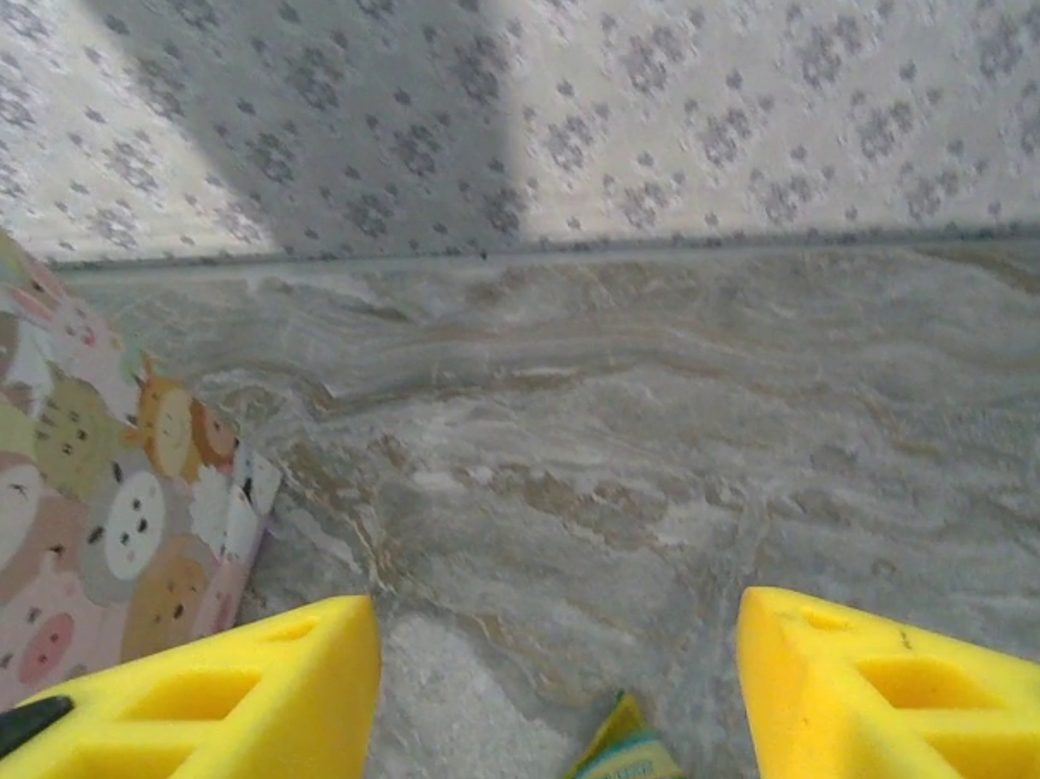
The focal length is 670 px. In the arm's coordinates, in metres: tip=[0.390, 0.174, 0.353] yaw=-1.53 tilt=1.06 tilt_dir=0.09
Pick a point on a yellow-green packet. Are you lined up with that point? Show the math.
Yellow-green packet: pixel (623, 752)
Going straight down, the gripper lands: below the image
Error right in the image ≈ 0.006 m
Error up in the image ≈ 0.014 m
Image right, in the arm's axes = (cos(yaw), sin(yaw)) = (cos(-1.53), sin(-1.53)) = (0.041, -0.999)
Image up, in the arm's axes = (-sin(yaw), cos(yaw)) = (0.999, 0.041)
Move = error right · image right + error up · image up = 0.006 · (0.041, -0.999) + 0.014 · (0.999, 0.041) = (0.014, -0.005) m
New position = tip + move = (0.390, 0.174) + (0.014, -0.005) = (0.404, 0.169) m
Distance to move = √(0.014² + (-0.005)²) = 0.015 m
Lined up (within 0.02 m)? 0.015 < 0.02, so yes
